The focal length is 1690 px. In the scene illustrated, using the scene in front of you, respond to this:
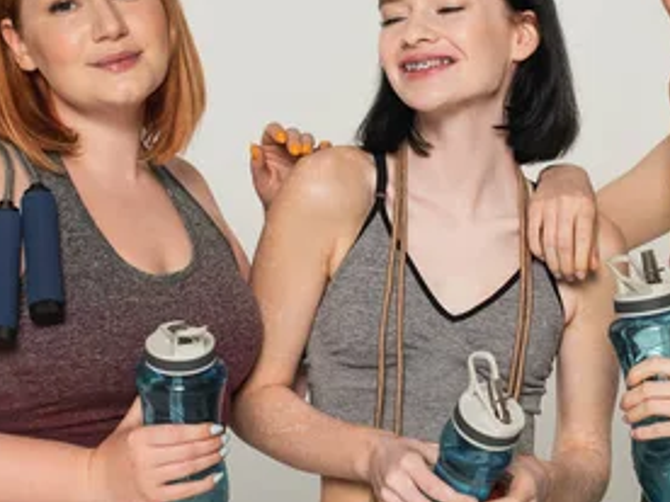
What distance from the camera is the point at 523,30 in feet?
9.08

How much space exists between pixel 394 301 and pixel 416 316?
0.14 ft

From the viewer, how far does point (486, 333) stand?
8.73 feet

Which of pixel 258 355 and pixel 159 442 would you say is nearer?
pixel 159 442

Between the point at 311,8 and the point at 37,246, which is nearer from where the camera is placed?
the point at 37,246

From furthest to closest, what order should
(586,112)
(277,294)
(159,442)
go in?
(586,112) > (277,294) > (159,442)

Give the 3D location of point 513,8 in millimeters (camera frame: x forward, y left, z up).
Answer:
(2738, -291, 397)

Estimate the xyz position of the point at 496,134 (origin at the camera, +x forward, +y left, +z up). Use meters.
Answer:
(2.81, -0.27, 0.20)

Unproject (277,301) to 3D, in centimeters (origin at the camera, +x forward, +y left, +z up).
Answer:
(270, 9, -8)

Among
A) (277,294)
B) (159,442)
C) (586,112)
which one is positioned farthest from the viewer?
(586,112)

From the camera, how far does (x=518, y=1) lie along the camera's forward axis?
2735 millimetres

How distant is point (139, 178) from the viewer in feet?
8.89

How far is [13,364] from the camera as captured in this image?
95.2 inches

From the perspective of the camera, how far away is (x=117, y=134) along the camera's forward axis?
266 centimetres

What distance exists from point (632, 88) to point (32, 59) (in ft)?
7.97

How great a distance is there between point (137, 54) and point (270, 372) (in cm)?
55

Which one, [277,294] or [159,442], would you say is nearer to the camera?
[159,442]

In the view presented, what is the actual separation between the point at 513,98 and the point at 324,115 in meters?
1.80

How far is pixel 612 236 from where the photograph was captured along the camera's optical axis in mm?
2782

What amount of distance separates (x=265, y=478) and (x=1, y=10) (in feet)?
7.62

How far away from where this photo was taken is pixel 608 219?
287 centimetres

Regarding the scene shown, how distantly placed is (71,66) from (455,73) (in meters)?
0.60

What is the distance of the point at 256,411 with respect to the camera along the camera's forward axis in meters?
2.68
